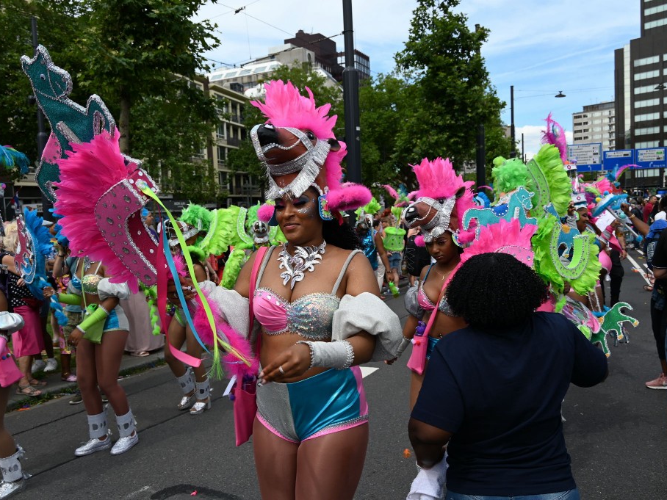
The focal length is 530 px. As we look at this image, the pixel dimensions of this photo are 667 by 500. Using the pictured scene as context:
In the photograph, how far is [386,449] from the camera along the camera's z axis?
4141 mm

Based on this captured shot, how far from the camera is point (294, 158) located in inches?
91.9

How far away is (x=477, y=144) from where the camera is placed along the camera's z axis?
13789 millimetres

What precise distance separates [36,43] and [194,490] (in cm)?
926

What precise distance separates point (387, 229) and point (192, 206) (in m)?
5.85

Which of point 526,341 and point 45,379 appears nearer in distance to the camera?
point 526,341

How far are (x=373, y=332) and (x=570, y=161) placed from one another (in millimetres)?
7928

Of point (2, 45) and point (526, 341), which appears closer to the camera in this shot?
point (526, 341)

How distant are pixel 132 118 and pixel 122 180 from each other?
1784 cm

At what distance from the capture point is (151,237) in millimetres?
2370

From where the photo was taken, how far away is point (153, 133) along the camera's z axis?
21.8 m

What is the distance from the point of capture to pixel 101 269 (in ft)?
14.6

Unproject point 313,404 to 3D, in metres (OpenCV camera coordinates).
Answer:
(-0.08, 0.63, 2.17)

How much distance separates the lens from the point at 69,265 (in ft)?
21.7

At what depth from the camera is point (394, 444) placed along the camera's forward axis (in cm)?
423

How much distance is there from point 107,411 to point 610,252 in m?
7.00

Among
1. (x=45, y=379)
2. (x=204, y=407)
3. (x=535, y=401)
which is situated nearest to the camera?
(x=535, y=401)

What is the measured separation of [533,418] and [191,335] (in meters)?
4.07

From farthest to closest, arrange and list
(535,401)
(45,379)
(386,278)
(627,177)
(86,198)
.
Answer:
(627,177)
(386,278)
(45,379)
(86,198)
(535,401)

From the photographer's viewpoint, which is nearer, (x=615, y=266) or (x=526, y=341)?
(x=526, y=341)

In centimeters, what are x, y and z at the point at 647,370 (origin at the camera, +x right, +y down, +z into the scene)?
(347, 133, 601)

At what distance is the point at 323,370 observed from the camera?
86.5 inches

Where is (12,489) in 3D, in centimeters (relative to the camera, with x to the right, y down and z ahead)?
(-225, 168, 369)
